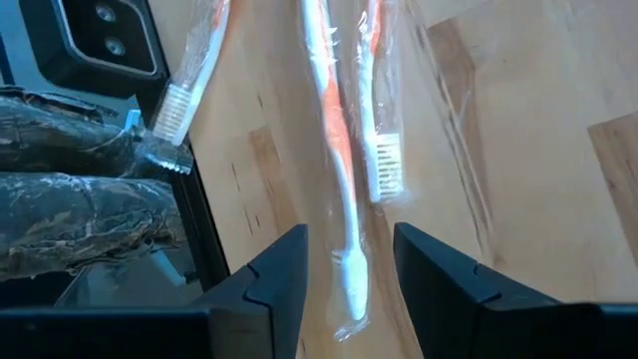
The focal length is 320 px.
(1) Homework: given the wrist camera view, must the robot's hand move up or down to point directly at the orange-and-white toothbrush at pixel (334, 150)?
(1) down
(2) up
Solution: 2
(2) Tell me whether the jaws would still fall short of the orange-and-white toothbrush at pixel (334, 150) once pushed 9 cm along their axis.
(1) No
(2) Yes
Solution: 1
